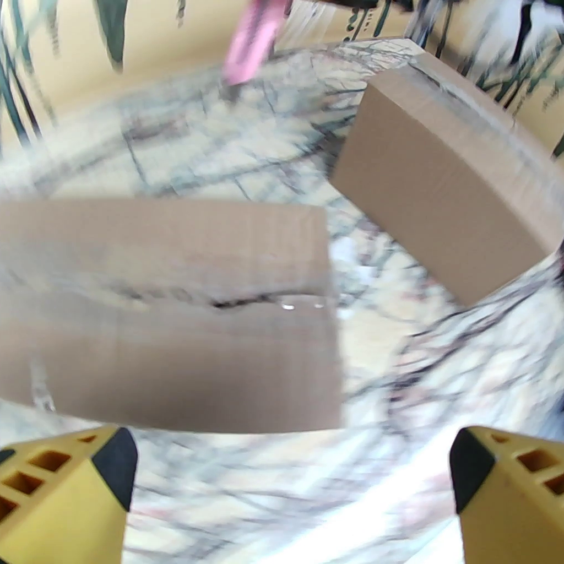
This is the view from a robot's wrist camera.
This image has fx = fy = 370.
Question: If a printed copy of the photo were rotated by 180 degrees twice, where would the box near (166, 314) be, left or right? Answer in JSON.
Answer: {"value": "left"}

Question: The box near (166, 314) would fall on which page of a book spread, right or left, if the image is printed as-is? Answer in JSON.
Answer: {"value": "left"}

